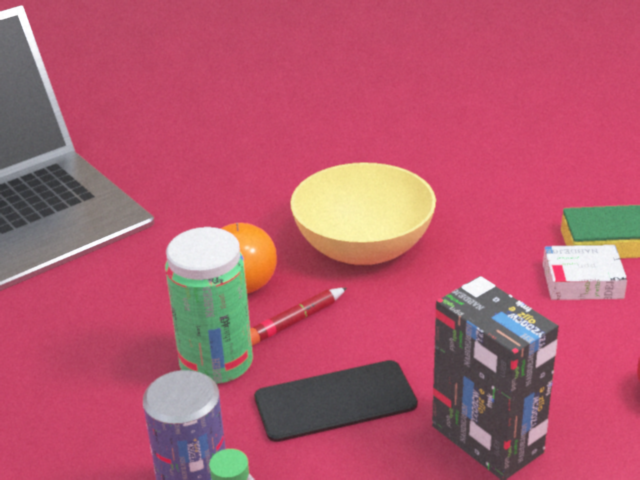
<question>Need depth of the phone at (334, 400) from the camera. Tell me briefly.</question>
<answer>Estimated at 1.1 m.</answer>
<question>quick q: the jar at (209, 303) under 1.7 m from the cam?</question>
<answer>yes</answer>
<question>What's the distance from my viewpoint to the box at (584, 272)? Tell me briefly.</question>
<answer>Somewhere near 1.2 m.</answer>
